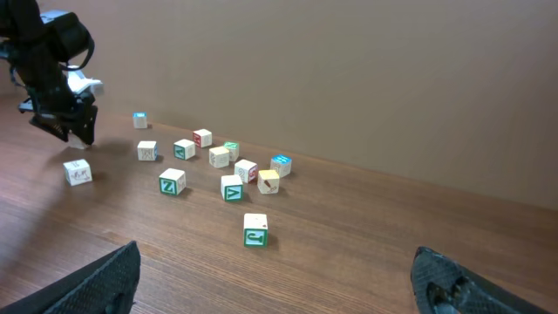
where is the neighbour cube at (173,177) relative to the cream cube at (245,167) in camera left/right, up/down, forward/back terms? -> 107 millimetres left / 14 millimetres down / 58 millimetres back
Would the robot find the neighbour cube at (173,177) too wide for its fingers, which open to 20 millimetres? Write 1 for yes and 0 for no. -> 1
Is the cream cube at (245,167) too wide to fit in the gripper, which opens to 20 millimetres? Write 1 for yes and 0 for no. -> 1
